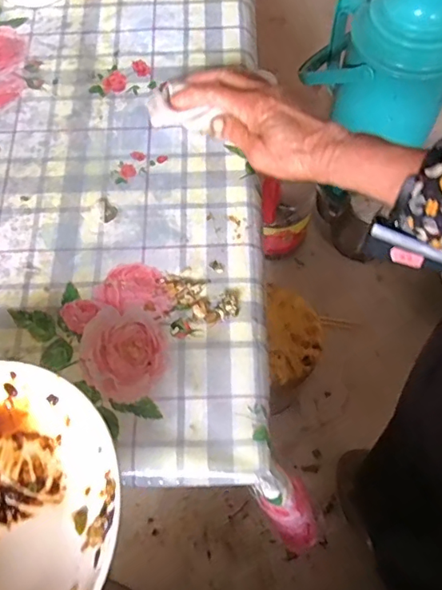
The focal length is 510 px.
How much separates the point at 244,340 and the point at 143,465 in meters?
0.108

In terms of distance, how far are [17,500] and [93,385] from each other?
0.089m

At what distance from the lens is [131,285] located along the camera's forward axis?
1.260ft

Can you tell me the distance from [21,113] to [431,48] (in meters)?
0.477

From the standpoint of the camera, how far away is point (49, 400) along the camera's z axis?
12.16 inches

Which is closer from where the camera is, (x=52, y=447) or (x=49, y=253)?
(x=52, y=447)

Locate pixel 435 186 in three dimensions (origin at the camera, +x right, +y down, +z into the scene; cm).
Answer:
(13.7, -6.9, 32.7)

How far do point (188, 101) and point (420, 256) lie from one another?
217 millimetres

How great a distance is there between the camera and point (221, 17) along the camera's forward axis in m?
0.489

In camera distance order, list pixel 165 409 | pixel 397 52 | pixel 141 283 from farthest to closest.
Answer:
1. pixel 397 52
2. pixel 141 283
3. pixel 165 409

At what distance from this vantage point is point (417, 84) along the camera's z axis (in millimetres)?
638

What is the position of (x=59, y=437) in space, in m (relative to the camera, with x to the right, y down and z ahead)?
(-0.096, 0.085, 0.307)

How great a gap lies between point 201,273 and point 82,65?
241 mm

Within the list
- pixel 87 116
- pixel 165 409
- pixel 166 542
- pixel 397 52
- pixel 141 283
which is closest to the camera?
pixel 165 409

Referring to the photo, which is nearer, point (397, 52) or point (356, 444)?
point (397, 52)

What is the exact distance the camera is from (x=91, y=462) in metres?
0.291

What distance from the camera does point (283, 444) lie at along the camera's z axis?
72.7 cm

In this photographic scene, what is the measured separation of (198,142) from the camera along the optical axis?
433mm

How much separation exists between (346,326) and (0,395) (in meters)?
0.566

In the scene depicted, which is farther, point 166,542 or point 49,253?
point 166,542

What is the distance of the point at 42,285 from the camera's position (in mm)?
386

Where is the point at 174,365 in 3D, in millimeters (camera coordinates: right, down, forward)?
(-32, 50, 360)

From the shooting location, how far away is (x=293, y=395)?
2.477ft
